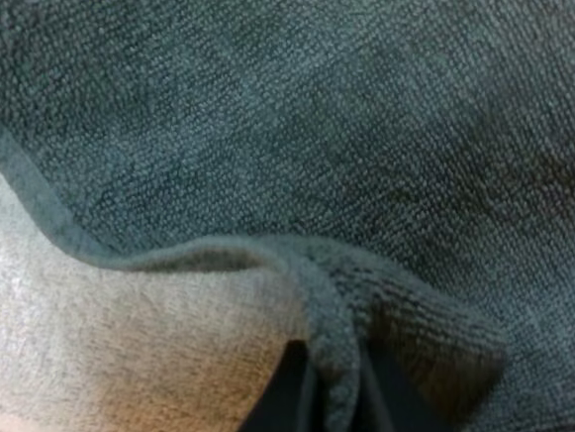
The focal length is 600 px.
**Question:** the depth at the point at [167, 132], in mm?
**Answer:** 153 millimeters

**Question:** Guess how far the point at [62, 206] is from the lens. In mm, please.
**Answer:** 156 millimeters

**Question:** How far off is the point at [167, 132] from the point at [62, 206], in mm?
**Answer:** 33 millimeters

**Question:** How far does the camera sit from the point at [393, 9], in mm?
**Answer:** 143 millimeters

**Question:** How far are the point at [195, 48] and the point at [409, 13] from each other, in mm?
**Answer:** 53 millimeters

